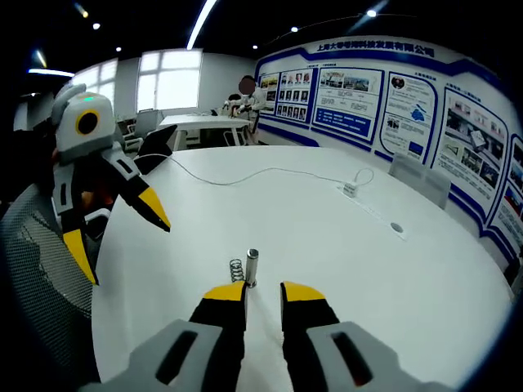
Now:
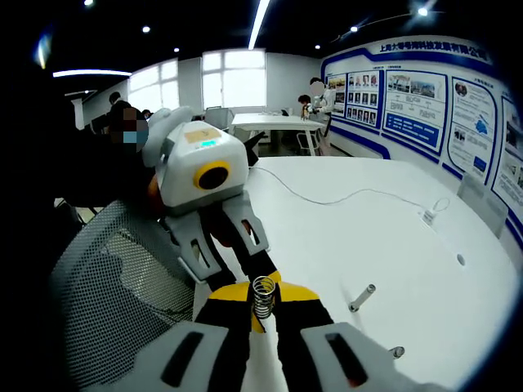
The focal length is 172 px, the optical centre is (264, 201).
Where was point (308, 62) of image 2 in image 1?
[244, 63]
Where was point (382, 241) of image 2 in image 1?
[287, 213]
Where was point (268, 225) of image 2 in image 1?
[163, 207]
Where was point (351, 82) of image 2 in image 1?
[284, 81]
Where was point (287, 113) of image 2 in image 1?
[216, 113]
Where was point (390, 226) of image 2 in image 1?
[298, 200]
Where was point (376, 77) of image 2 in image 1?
[309, 74]
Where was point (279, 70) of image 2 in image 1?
[214, 71]
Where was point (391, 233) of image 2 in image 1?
[298, 205]
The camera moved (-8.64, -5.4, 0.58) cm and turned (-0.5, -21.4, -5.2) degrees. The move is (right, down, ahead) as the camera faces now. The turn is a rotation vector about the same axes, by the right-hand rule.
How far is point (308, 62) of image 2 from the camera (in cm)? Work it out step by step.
Match in image 1: (244, 63)
Lens distortion: too large to triangulate
Depth by eye ≈ 350.8 cm
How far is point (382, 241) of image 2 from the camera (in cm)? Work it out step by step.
Match in image 1: (287, 213)
Lens distortion: too large to triangulate
Depth by eye ≈ 29.4 cm
